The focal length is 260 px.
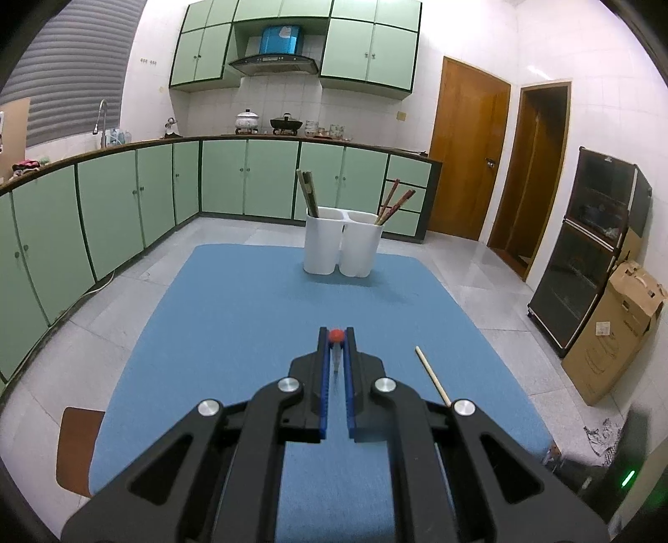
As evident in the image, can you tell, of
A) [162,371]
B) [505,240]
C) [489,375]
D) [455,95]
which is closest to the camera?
[162,371]

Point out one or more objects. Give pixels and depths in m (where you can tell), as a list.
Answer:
- table (259, 301): 0.421 m
- red-ended wooden chopstick (336, 335)

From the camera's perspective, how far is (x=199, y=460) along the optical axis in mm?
44

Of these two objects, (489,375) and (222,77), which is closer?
(489,375)

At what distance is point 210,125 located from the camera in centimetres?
227.2

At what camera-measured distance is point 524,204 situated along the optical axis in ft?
7.79

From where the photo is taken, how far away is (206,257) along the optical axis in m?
0.52

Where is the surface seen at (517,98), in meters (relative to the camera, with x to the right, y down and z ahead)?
(2.076, -2.002, 1.836)

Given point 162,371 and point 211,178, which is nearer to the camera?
point 162,371

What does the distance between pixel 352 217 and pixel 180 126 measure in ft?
9.33

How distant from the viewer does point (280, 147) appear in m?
1.94

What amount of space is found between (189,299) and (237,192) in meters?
2.02

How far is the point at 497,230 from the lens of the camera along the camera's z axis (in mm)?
2621

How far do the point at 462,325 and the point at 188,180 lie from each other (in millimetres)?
2291

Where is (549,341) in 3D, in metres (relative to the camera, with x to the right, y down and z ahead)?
(1.410, 0.444, 1.206)

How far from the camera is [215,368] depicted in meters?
0.28

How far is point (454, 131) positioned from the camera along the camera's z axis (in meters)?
2.24

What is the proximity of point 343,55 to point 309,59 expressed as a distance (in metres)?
0.28
